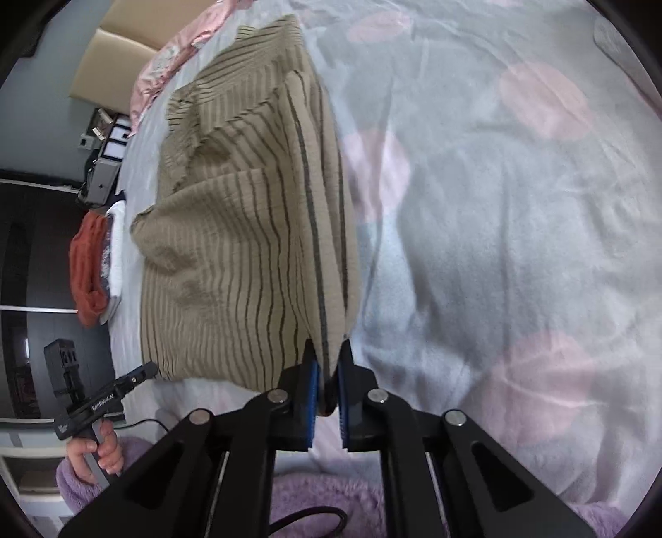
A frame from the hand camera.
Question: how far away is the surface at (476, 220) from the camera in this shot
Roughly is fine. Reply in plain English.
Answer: Seen from the camera, the surface at (476, 220) lies at a depth of 0.12 m.

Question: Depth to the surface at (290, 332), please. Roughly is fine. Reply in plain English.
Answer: The scene depth at the surface at (290, 332) is 0.17 m.

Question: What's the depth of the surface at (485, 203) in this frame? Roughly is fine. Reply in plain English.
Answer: Looking through the camera, the surface at (485, 203) is about 0.11 m away.

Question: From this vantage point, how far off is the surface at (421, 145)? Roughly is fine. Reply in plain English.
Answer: The photo places the surface at (421, 145) at a depth of 0.13 m.

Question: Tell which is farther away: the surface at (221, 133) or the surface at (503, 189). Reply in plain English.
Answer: Between the surface at (221, 133) and the surface at (503, 189), the greater distance from the camera belongs to the surface at (221, 133).

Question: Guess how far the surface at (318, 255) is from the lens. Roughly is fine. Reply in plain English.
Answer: The scene depth at the surface at (318, 255) is 0.11 m.

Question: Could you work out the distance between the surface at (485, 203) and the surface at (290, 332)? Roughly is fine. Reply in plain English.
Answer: The vector from the surface at (485, 203) to the surface at (290, 332) has a length of 0.14 m.

